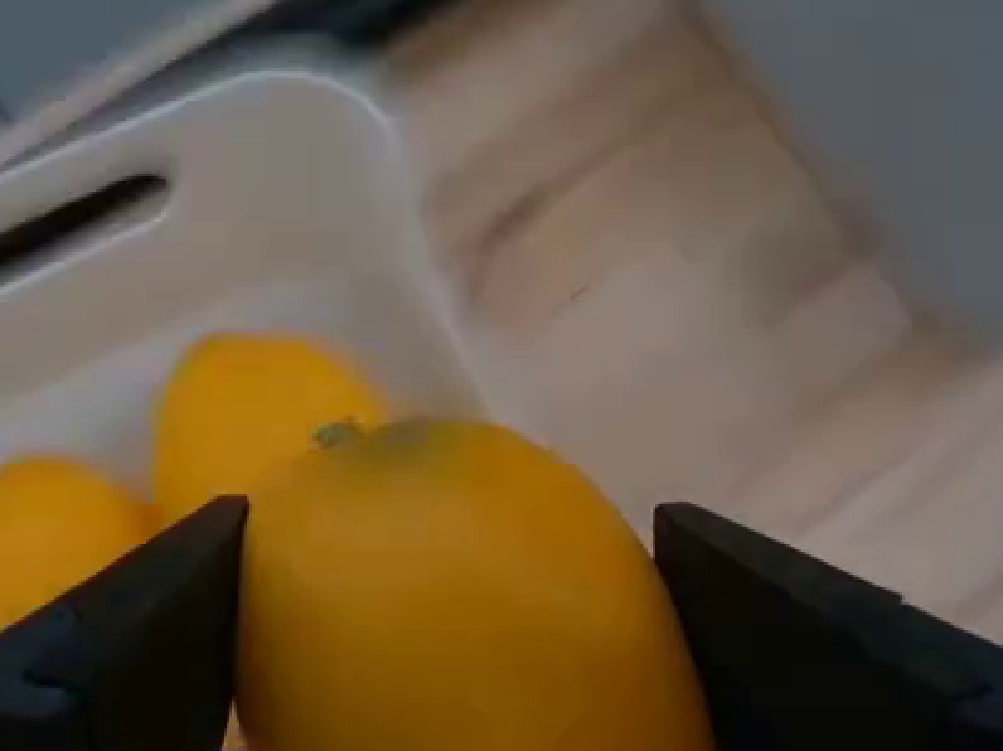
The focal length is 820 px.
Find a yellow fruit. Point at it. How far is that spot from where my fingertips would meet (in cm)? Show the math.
Where the fingertips would meet: pixel (470, 544), depth ≈ 11.0 cm
Yellow fruit: pixel (469, 694), depth ≈ 8.1 cm
Ahead = object depth - fingertip depth = 8.1 - 11.0 = -2.9 cm
Right of the fingertips ≈ -0.3 cm
Down from the fingertips ≈ 1.0 cm
Distance = √(ahead² + right² + down²) = √((-2.9)² + (-0.3)² + 1.0²) = 3.1 cm
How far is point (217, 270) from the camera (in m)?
0.22
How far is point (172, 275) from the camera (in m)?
0.22
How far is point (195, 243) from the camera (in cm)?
21.9
